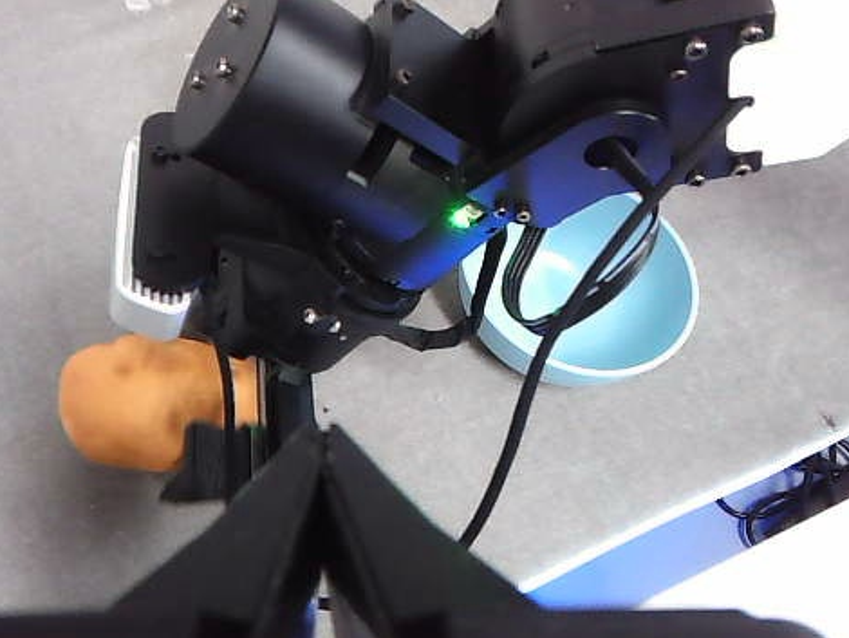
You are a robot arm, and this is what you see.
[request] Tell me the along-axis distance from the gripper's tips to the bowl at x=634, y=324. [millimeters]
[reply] 285
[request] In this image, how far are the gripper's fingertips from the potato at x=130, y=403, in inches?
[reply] 9.5
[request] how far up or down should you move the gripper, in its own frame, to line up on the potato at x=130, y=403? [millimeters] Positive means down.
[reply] 98
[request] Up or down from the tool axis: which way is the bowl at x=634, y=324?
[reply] down
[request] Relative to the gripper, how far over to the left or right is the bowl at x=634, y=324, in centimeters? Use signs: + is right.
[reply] 16.1
